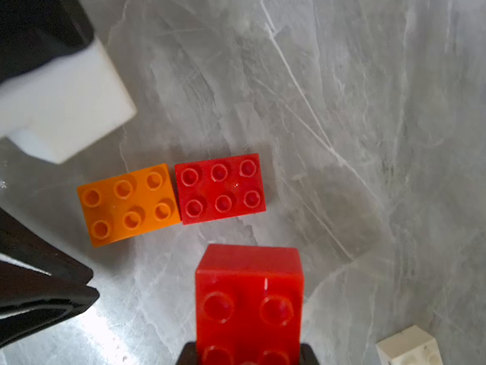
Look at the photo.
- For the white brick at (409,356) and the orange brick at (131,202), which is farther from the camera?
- the white brick
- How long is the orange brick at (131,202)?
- 0.047 m
